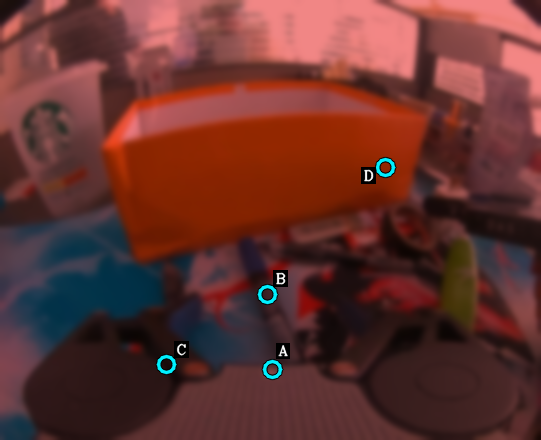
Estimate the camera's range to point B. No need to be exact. About 157 millimetres
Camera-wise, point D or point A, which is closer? Point A
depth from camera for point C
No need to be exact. About 64 millimetres
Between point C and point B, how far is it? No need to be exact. About 98 millimetres
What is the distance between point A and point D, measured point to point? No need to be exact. About 215 millimetres
